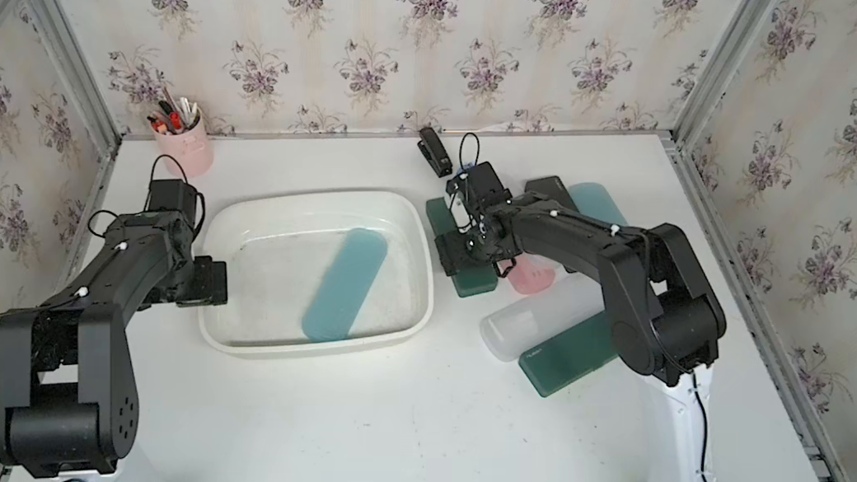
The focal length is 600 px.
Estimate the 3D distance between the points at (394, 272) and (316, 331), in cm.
16.5
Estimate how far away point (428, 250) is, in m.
0.96
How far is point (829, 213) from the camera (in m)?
0.90
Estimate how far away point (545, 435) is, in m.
0.86
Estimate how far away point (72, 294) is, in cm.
52.6
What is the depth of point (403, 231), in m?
1.05
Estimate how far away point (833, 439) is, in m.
0.90
